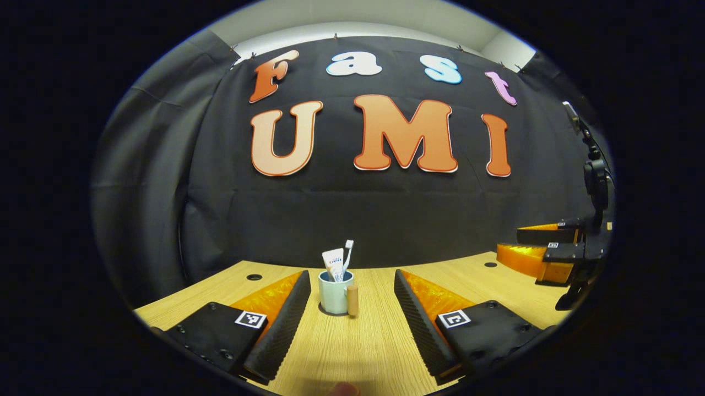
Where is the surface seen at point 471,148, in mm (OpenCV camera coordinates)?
(469, -242, 542)

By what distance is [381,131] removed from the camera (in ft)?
1.757

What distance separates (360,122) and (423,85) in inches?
13.26

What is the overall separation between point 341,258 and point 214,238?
59.0 centimetres

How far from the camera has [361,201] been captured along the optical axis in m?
0.564

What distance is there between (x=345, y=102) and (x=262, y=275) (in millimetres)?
760

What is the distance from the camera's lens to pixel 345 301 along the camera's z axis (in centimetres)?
33.2

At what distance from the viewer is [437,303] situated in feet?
0.274

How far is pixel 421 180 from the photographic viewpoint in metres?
0.564

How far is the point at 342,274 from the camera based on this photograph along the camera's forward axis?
34.2 centimetres

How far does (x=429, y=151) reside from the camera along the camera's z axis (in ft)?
1.754

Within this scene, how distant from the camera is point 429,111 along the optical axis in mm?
514

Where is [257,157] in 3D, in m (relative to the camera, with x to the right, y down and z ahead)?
(-0.342, -0.188, 0.553)

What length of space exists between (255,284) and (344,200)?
1.417 feet

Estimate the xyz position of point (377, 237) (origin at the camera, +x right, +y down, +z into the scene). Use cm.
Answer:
(8.7, 13.3, 57.9)

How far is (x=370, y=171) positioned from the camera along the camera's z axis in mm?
557

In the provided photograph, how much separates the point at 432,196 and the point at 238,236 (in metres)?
0.748

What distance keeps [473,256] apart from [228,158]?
113.7cm
